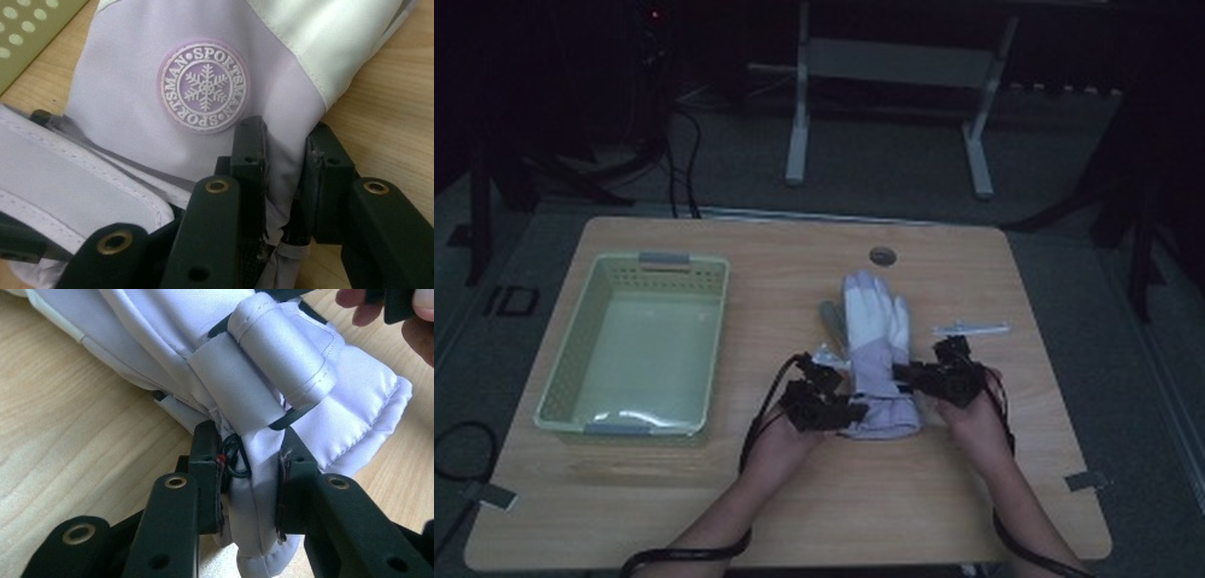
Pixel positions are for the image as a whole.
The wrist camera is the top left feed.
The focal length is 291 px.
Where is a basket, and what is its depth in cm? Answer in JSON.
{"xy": [16, 15], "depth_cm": 23.9}
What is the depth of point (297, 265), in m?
0.103
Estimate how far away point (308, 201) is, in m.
0.086
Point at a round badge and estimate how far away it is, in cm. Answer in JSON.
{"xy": [204, 88], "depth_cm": 9.2}
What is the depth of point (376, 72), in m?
0.155
